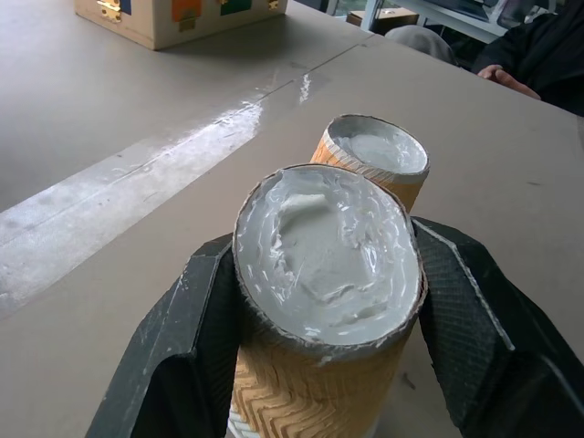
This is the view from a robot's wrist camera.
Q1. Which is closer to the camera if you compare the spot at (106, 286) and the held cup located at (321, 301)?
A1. held cup located at (321, 301)

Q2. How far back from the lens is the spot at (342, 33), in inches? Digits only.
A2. 23.2

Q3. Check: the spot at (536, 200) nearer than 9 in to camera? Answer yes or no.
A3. No.

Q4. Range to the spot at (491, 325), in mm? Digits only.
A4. 60

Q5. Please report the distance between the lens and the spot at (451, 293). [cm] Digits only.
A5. 7.4

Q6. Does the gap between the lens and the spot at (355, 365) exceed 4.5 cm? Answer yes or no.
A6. Yes.

